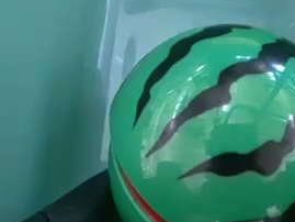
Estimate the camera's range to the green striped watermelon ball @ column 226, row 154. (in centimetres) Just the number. 7.0
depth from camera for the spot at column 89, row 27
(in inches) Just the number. 4.9
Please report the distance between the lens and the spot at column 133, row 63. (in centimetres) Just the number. 12.5
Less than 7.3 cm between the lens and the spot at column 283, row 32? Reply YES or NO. NO
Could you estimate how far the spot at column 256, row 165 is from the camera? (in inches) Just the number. 2.7
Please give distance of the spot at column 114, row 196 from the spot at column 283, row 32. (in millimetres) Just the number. 81
